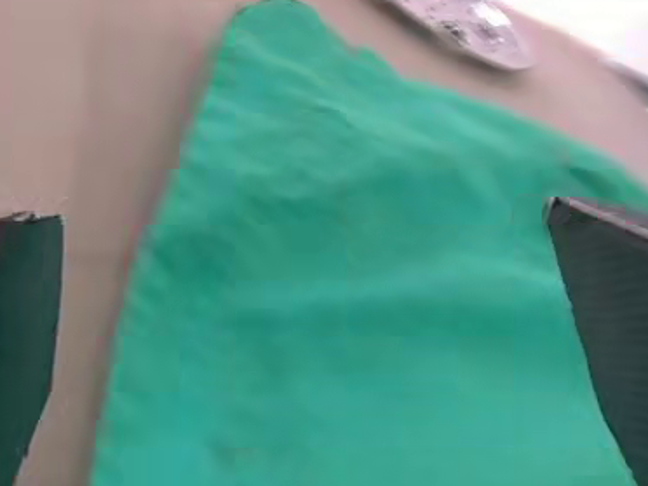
Quick sanity check: pixel column 607, row 392 more than 5.8cm out from the camera? (Y/N)
Y

How much larger is the depth of pixel column 417, row 9 than that of pixel column 63, row 178, in centimeters? Tell me briefly.
33.0cm, approximately.

Along the camera's viewing axis, how much farther is pixel column 138, row 51 than pixel column 61, row 87, in centimeters? Tell me briefly.
Around 4.7cm deeper.

How far is pixel column 371, row 300 to pixel column 607, row 392, in centimeters? Tell me briefly.
Around 13.0cm, point to point.

How far off is pixel column 647, row 258 from whoever took this picture, in centimeters? Tell me briefly.
About 8.1cm.

